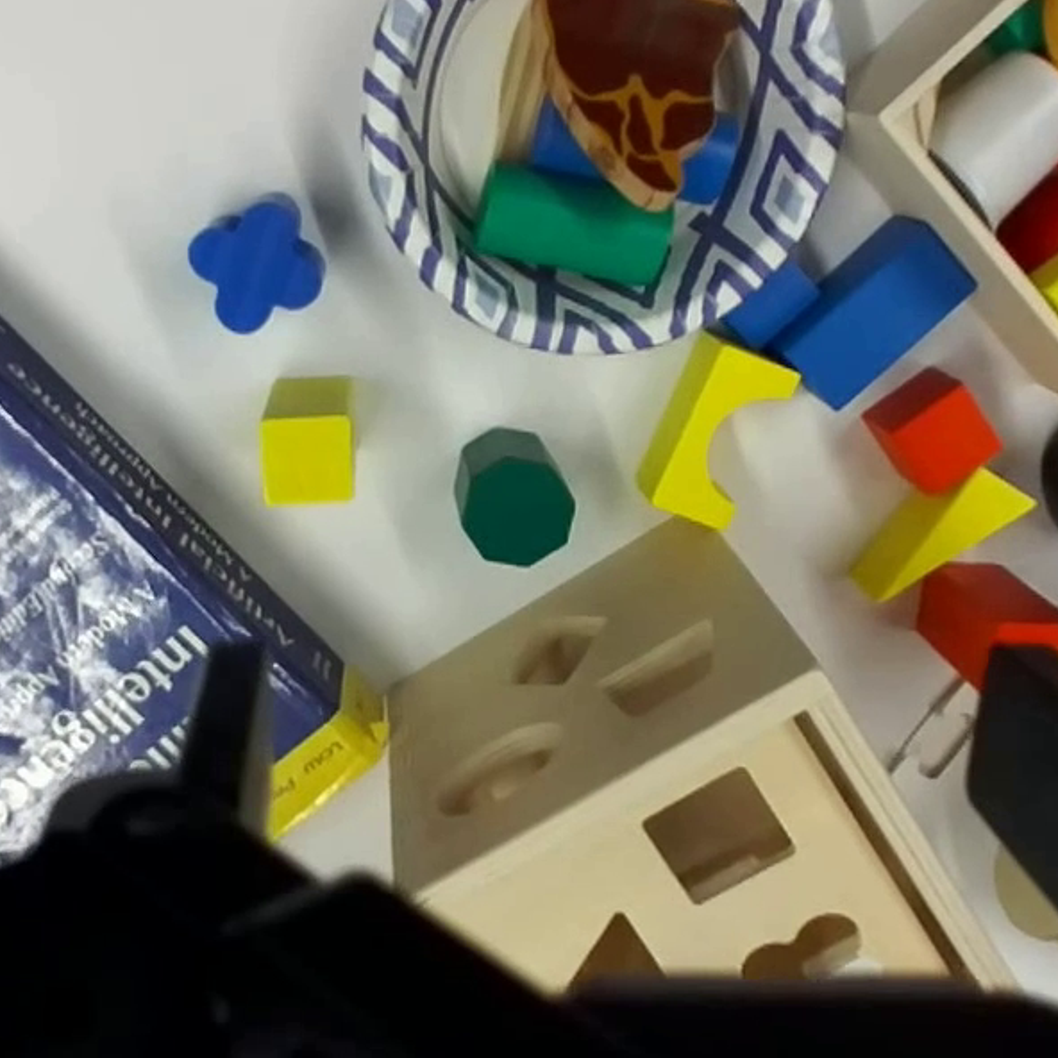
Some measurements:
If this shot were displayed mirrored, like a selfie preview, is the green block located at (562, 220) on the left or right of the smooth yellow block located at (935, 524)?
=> right
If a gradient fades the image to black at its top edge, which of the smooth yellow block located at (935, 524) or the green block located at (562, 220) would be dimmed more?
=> the green block
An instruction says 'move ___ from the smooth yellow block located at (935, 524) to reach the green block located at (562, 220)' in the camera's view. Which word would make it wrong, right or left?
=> right
